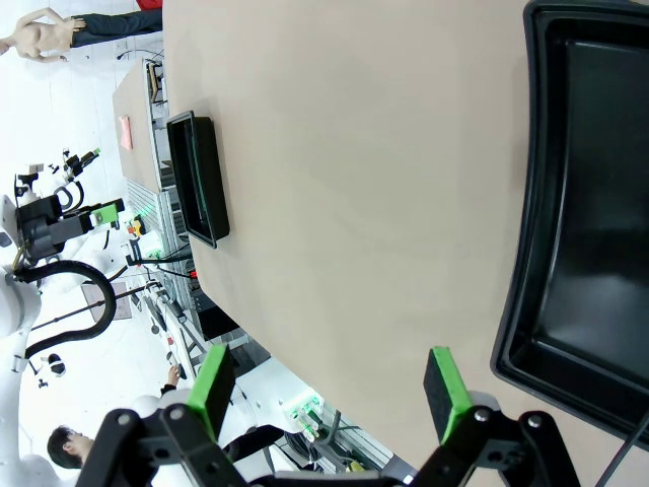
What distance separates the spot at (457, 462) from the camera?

7.2 cm

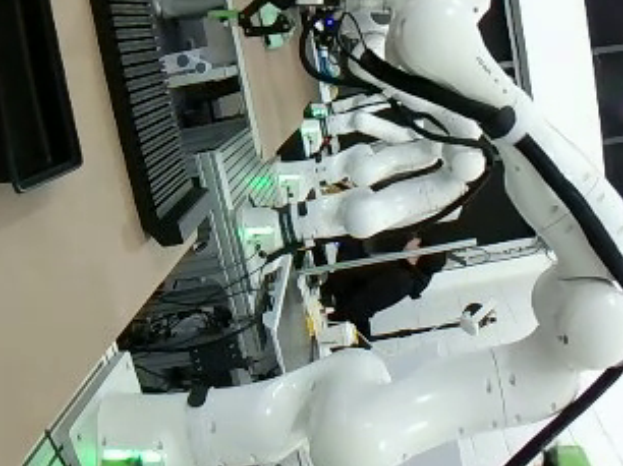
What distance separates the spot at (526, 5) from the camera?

506.8 cm

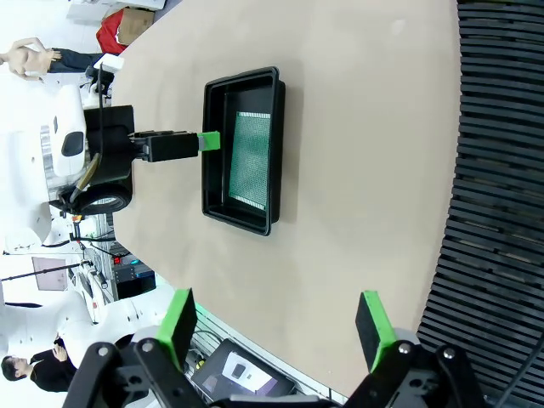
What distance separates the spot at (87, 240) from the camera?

167.5 cm

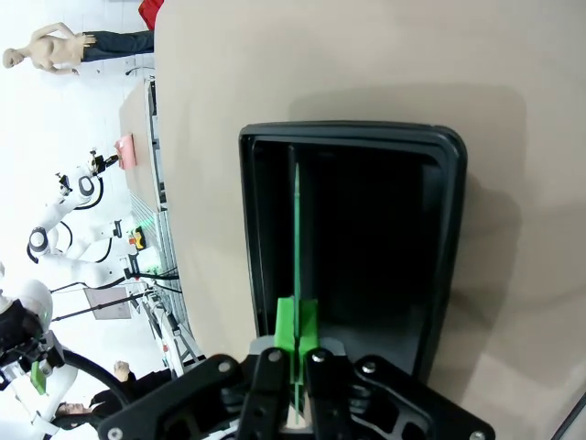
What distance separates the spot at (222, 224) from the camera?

32.6 cm

